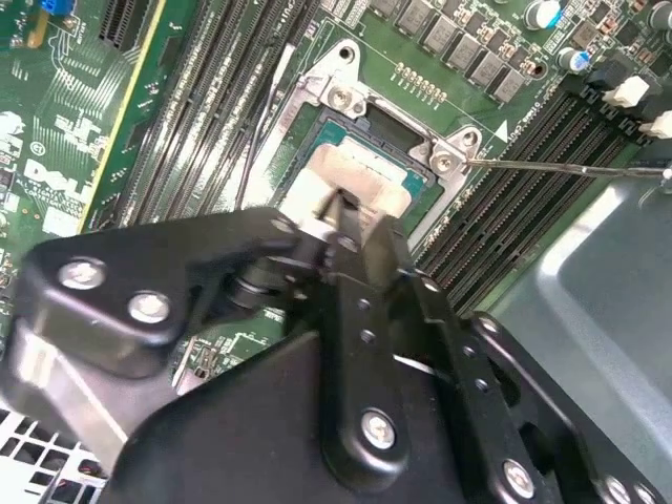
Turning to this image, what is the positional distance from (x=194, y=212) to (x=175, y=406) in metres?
0.119

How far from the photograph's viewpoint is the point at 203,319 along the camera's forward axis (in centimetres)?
10.1

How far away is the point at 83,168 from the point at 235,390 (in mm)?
136

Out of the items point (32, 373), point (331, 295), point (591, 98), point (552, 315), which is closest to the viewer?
point (32, 373)

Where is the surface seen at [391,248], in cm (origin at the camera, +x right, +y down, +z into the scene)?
(1.9, 0.0, 14.2)

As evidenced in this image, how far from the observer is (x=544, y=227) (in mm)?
177

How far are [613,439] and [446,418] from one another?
0.083m

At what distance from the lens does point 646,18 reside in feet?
0.465

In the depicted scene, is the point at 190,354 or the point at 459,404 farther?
the point at 190,354

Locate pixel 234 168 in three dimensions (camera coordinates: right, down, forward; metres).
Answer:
(-0.039, -0.031, 0.161)

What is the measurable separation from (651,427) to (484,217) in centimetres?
9.0

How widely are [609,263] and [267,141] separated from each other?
140 mm

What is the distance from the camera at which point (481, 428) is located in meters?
0.075

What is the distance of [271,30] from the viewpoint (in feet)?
0.455

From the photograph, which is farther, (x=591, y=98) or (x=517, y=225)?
(x=517, y=225)

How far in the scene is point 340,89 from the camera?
0.477 ft

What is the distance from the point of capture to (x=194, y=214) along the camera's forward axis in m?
0.169

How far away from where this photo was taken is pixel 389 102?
0.151 m

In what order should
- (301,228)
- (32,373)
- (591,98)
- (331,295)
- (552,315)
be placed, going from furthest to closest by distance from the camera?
(552,315) → (591,98) → (301,228) → (331,295) → (32,373)

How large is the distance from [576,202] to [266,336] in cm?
15.3

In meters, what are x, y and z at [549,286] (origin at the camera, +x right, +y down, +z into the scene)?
(0.093, 0.016, 0.179)

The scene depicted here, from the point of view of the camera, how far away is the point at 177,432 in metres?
0.056
